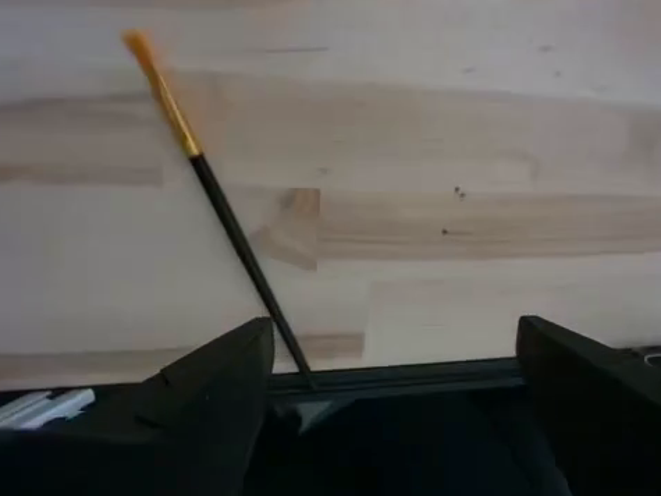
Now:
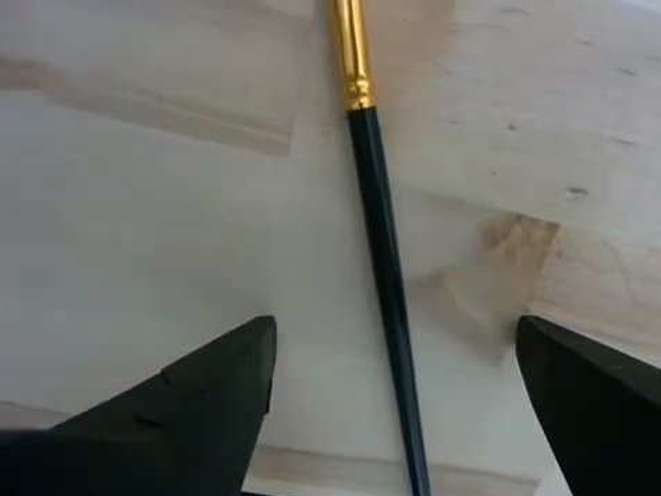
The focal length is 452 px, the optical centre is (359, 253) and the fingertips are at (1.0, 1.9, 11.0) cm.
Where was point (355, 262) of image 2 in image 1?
[217, 233]
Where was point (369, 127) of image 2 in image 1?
[203, 167]
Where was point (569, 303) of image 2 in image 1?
[342, 228]
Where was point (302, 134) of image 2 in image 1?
[167, 172]
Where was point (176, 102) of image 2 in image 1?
[93, 169]
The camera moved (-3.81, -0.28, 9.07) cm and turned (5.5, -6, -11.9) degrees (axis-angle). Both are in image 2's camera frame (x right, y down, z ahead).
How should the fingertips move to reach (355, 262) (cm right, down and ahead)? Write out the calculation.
In image 1: (217, 233)
Lens distortion: small
Without the rotation = (217, 233) rotated by (-5.5, 6, 11.9) degrees = (270, 253)
Parallax in x = 270 - 355 = -85 px
Pixels from centre = 270 - 359 = -89 px
Depth = (focal length × move right - pixels from centre × move ahead) / parallax = (452 × (-3.81) - (-89) × 9.07) / (-85) = (-1722.12 - (-807.23)) / (-85) = -914.89 / (-85) = 10.8 cm
Right of the camera = (x - centre x) × depth / focal length = (355 - 359) × 10.8 / 452 = -0.1 cm
Down from the camera = (y - centre y) × depth / focal length = (262 - 253) × 10.8 / 452 = 0.2 cm
Offset = (right, down, depth) - fingertips = (-0.1, 0.2, 10.8) - (1.0, 1.9, 11.0) = (-1.1, -1.7, -0.2) cm
Between the fingers? maybe
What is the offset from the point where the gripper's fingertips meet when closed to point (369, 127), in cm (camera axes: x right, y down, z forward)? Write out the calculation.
In image 1: (203, 167)
Lens distortion: small
Without the rotation = (203, 167) rotated by (-5.5, 6, 11.9) degrees = (272, 189)
Parallax in x = 272 - 369 = -97 px
Pixels from centre = 272 - 359 = -87 px
Depth = (focal length × move right - pixels from centre × move ahead) / parallax = (452 × (-3.81) - (-87) × 9.07) / (-97) = (-1722.12 - (-789.09)) / (-97) = -933.03 / (-97) = 9.6 cm
Right of the camera = (x - centre x) × depth / focal length = (369 - 359) × 9.6 / 452 = 0.2 cm
Down from the camera = (y - centre y) × depth / focal length = (127 - 253) × 9.6 / 452 = -2.7 cm
Offset = (right, down, depth) - fingertips = (0.2, -2.7, 9.6) - (1.0, 1.9, 11.0) = (-0.8, -4.6, -1.4) cm
Between the fingers? no
